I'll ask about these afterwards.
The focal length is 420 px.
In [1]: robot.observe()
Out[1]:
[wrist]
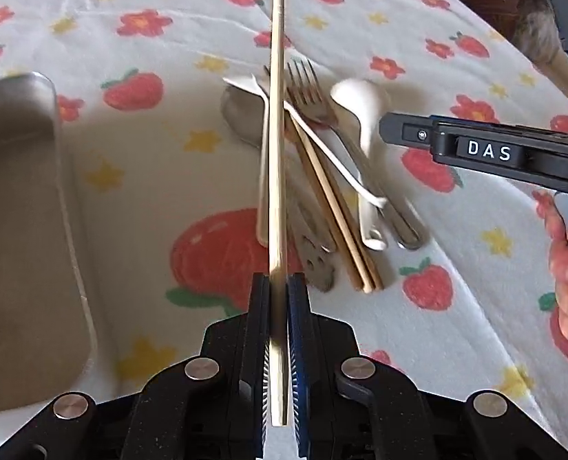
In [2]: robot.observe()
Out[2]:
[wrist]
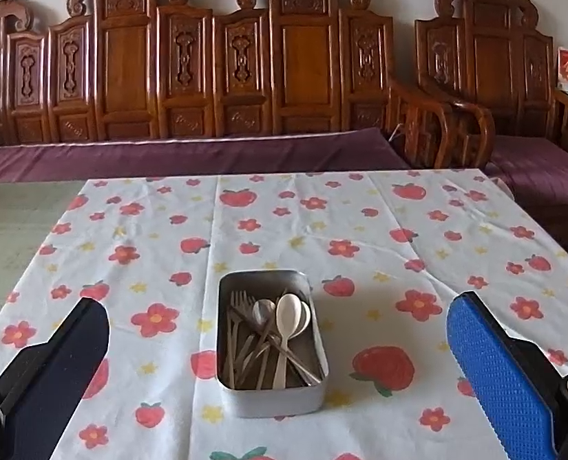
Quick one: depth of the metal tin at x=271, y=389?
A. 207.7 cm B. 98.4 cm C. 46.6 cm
C
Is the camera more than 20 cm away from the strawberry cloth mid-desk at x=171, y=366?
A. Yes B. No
A
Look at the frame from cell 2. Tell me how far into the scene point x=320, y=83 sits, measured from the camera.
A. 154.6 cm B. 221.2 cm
A
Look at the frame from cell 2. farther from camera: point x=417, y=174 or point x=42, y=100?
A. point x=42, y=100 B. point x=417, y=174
A
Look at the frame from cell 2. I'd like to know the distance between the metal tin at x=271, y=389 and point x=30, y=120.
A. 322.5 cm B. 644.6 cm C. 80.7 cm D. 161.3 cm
D
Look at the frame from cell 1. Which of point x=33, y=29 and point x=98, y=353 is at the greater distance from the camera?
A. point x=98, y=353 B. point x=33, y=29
B
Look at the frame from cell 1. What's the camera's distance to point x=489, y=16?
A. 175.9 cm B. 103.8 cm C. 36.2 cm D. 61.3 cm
B
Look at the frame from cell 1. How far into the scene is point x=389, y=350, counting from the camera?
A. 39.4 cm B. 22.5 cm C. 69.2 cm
B
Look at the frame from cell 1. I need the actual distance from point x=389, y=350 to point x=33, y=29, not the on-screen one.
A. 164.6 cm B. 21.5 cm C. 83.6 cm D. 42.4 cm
D
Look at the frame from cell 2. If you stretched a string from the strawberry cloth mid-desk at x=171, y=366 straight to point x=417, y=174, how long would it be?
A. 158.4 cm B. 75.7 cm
B
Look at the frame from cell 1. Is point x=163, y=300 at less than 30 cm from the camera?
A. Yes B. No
A
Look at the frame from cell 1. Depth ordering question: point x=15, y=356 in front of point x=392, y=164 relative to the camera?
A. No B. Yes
B
